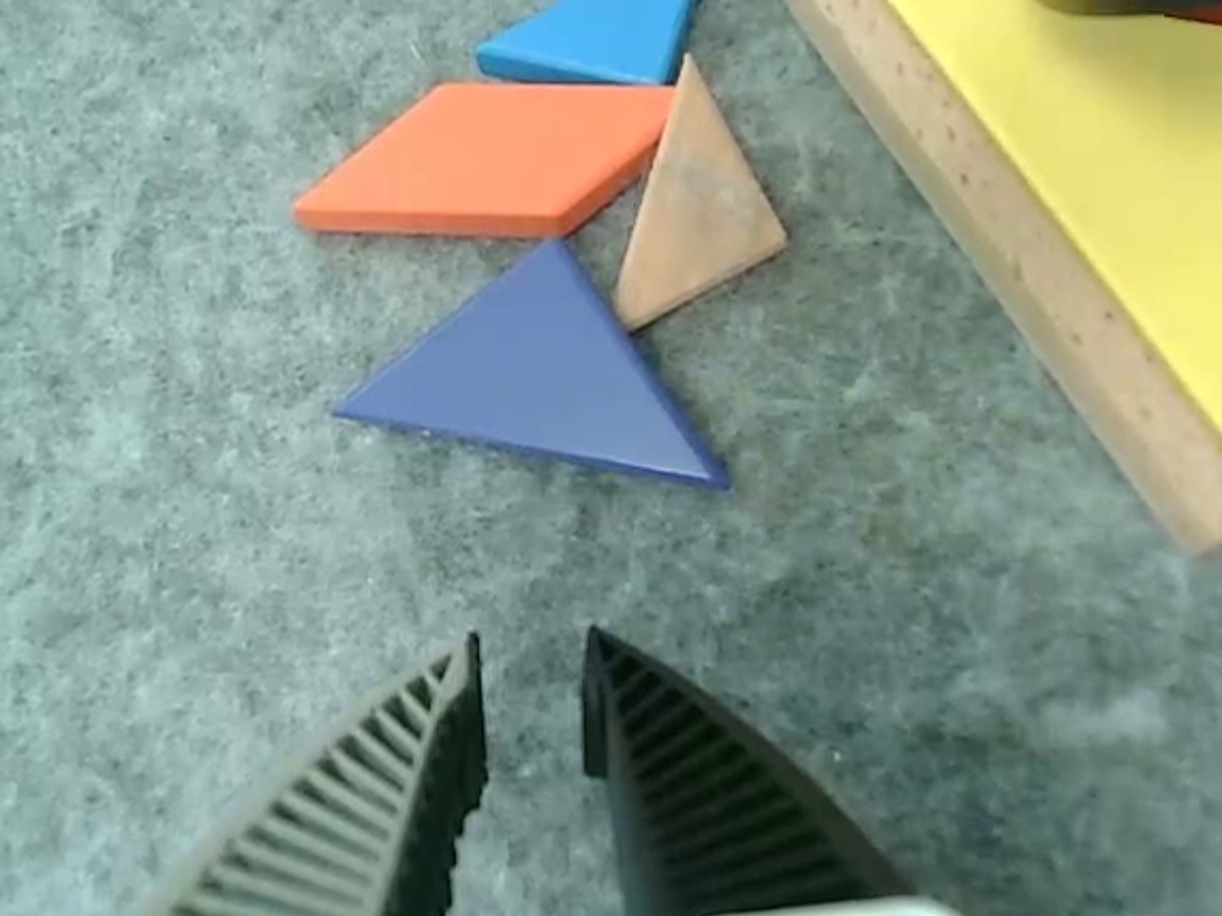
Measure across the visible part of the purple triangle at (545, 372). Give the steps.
True size ≈ 3.4 cm
Opposite edges: (529, 455), (570, 249)
Apparent size = sqrt((570 - 529)^2 + (455 - 249)^2) = 210 px
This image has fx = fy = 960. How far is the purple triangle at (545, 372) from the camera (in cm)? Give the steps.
Distance from the camera = focal length * true size / apparent size = 960 * 3.4 / 210 = 15.5 cm
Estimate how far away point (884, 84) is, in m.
0.163
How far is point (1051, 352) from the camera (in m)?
0.152
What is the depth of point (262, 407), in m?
0.174
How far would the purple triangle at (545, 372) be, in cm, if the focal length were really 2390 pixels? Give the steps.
Distance from the camera = focal length * true size / apparent size = 2390 * 3.4 / 210 = 38.7 cm
